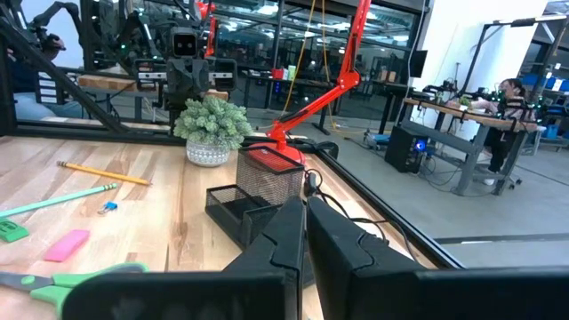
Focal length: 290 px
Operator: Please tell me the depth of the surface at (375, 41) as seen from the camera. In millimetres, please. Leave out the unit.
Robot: 4825
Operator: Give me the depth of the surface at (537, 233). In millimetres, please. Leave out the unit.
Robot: 2518
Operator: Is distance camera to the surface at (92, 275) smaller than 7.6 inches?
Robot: no
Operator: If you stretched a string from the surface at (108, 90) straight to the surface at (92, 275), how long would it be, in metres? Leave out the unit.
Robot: 1.519
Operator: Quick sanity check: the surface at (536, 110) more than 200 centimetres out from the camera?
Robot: yes
